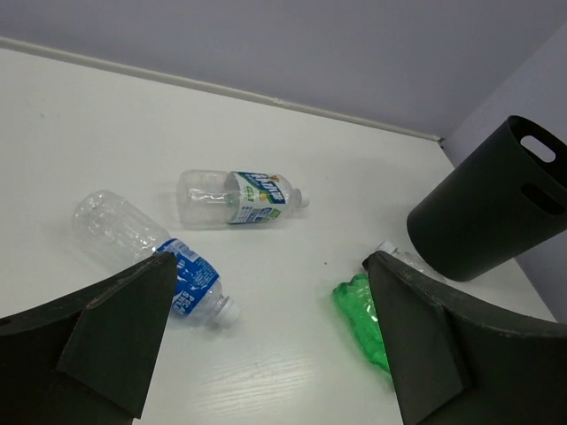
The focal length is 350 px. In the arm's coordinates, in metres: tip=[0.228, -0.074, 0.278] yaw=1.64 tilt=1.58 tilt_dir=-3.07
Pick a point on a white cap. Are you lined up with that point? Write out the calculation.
White cap: pixel (229, 313)
Spot straight below the gripper: (169, 395)
Offset right in the image ≈ 0.043 m
Offset up in the image ≈ 0.078 m
Image right, in the arm's axes = (cos(yaw), sin(yaw)) = (cos(1.64), sin(1.64)) = (-0.069, 0.998)
Image up, in the arm's axes = (-sin(yaw), cos(yaw)) = (-0.998, -0.069)
Move = offset right × image right + offset up × image up = 0.043 × (-0.069, 0.998) + 0.078 × (-0.998, -0.069) = (-0.081, 0.038) m
New position = tip + move = (0.228, -0.074) + (-0.081, 0.038) = (0.147, -0.036) m
Distance to move = √((-0.081)² + 0.038²) = 0.089 m
Lined up (within 0.02 m)? 0.089 ≥ 0.02, so no
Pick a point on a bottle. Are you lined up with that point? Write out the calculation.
Bottle: pixel (117, 234)
Spot straight below the gripper: (169, 395)
Offset right in the image ≈ -0.097 m
Offset up in the image ≈ 0.166 m
Image right, in the arm's axes = (cos(yaw), sin(yaw)) = (cos(1.64), sin(1.64)) = (-0.069, 0.998)
Image up, in the arm's axes = (-sin(yaw), cos(yaw)) = (-0.998, -0.069)
Move = offset right × image right + offset up × image up = -0.097 × (-0.069, 0.998) + 0.166 × (-0.998, -0.069) = (-0.159, -0.108) m
New position = tip + move = (0.228, -0.074) + (-0.159, -0.108) = (0.069, -0.182) m
Distance to move = √((-0.159)² + (-0.108)²) = 0.192 m
Lined up (within 0.02 m)? 0.192 ≥ 0.02, so no
